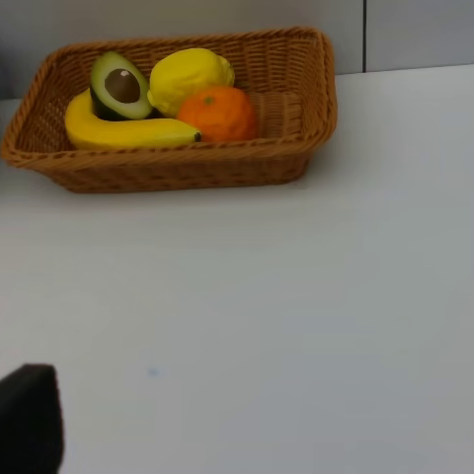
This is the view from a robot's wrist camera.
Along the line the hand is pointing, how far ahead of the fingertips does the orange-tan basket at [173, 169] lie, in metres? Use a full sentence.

Measured along the approach axis, the fingertips are short of the orange-tan basket at [173, 169] by 0.413 m.

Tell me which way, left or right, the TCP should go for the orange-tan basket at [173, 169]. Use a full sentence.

Relative to the gripper, the orange-tan basket at [173, 169] is on the left.

